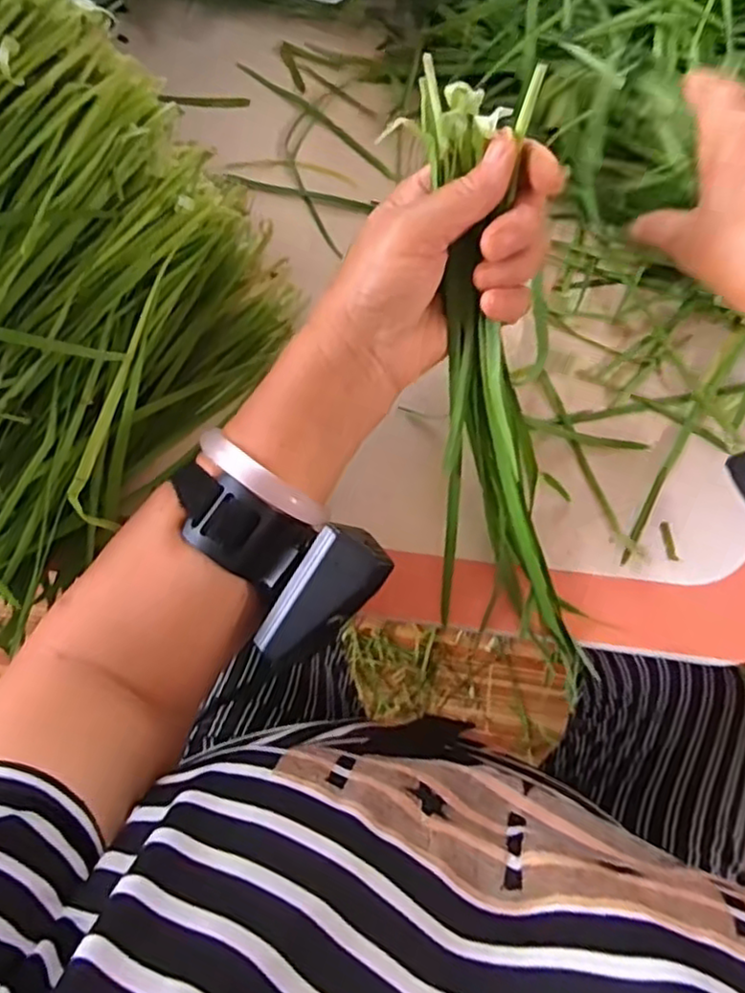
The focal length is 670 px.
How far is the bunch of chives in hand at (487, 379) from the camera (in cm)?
31.9
